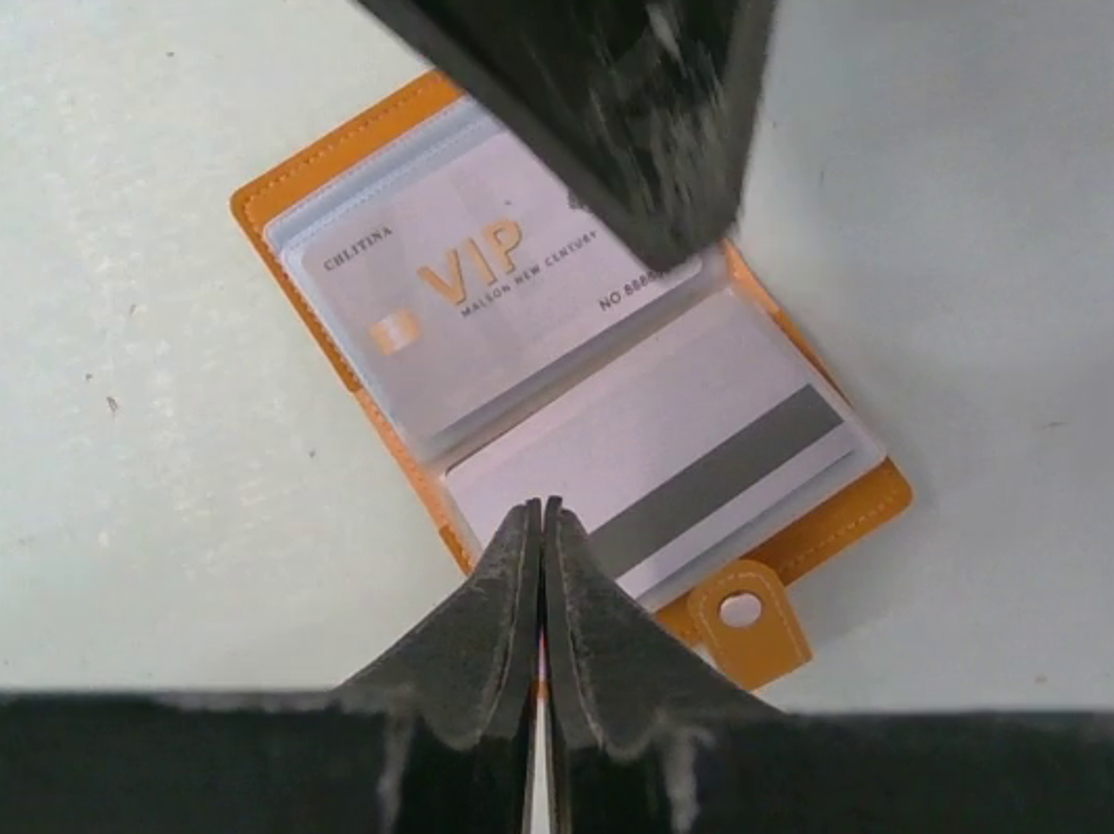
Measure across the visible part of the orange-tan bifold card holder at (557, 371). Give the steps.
Real size ≈ 17.1 cm
Edge pixels: (382, 103), (787, 669)
Apparent size = √((787 − 382)² + (669 − 103)²) = 696 px
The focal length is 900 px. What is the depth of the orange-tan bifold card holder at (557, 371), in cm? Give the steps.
Distance = focal length × real size ÷ apparent size = 900 × 17.1 ÷ 696 = 22.1 cm
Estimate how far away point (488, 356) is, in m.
0.222
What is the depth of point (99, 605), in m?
0.233
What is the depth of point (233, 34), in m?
0.231
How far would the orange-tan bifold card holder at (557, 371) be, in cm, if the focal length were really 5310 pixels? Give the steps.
Distance = focal length × real size ÷ apparent size = 5310 × 17.1 ÷ 696 = 130.5 cm
